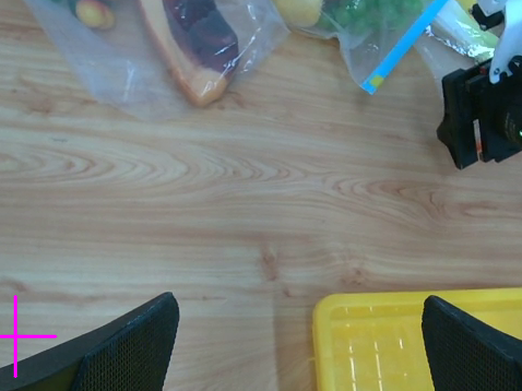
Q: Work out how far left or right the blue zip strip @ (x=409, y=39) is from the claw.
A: 0.115 meters to the right
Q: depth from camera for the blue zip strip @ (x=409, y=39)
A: 0.455 meters
